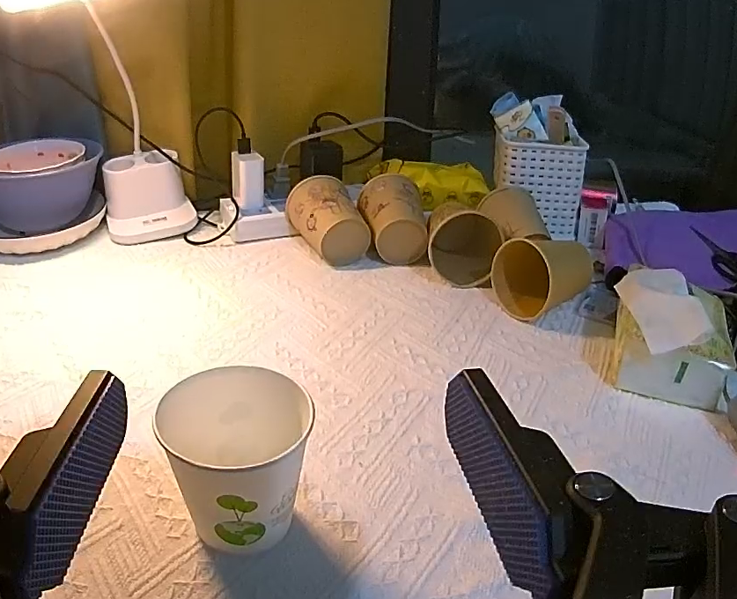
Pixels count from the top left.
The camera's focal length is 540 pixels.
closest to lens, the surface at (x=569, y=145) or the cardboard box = not in the image
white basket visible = yes
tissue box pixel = (x=667, y=337)
